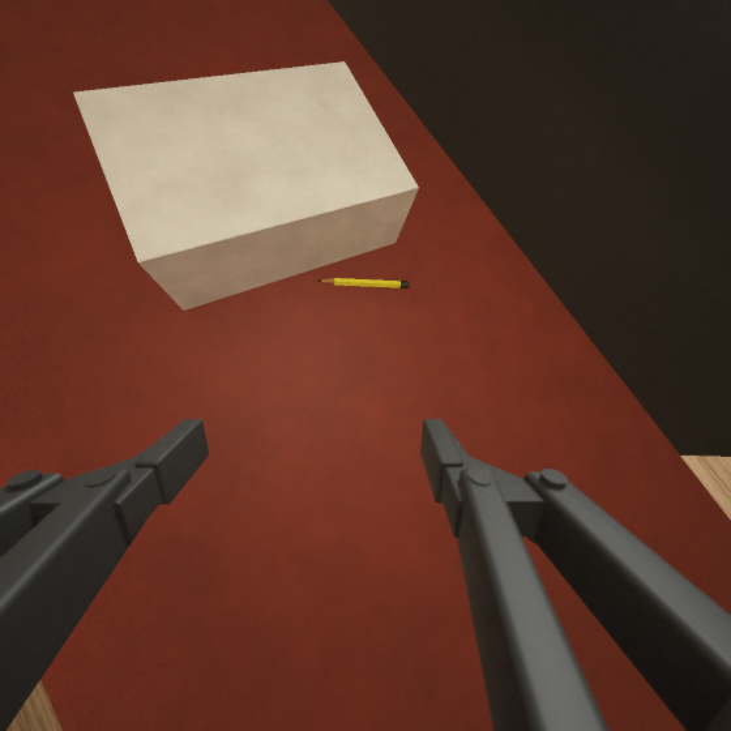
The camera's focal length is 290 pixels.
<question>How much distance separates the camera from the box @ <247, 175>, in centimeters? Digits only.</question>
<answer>24.0</answer>
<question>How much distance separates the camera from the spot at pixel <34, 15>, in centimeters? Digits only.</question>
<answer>33.6</answer>
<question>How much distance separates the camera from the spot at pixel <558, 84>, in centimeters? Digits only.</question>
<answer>45.9</answer>
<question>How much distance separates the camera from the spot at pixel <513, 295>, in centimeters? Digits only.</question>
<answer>35.9</answer>
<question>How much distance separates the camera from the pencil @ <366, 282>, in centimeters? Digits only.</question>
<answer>31.7</answer>
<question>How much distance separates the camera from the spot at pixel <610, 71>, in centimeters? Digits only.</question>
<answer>40.7</answer>
